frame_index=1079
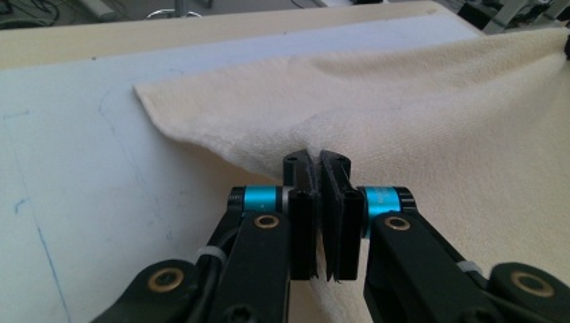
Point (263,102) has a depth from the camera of twenty-four centimetres.
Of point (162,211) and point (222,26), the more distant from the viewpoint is point (222,26).
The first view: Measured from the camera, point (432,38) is forty-five centimetres away.
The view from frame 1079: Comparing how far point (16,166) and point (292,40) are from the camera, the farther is point (292,40).
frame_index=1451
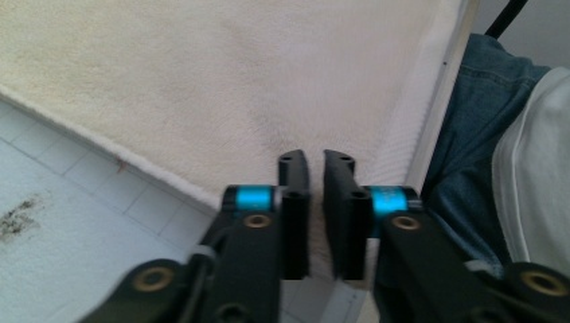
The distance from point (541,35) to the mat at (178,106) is one hundred seven centimetres.
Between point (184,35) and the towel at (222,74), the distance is five centimetres.
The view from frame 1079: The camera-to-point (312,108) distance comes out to twenty-five centimetres.
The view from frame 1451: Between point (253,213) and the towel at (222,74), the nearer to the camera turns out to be point (253,213).
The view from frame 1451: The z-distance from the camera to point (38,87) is nineteen centimetres.
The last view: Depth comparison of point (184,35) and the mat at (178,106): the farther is point (184,35).
